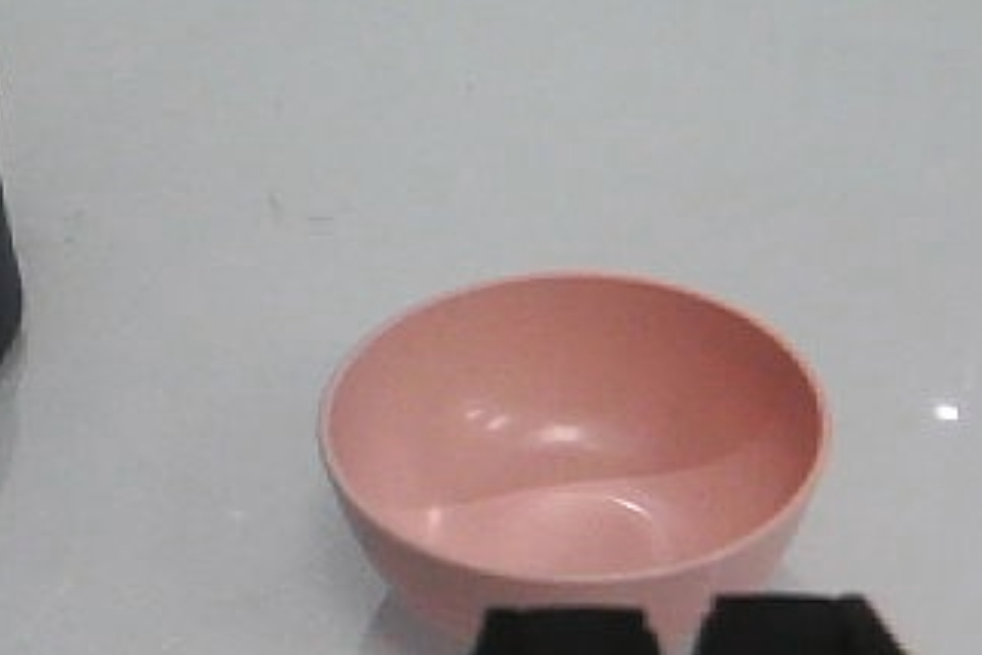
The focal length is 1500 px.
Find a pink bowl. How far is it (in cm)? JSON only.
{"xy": [552, 439], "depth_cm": 45.0}
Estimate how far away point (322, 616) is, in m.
0.412
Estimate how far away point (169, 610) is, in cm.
41.2
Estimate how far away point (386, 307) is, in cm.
54.3
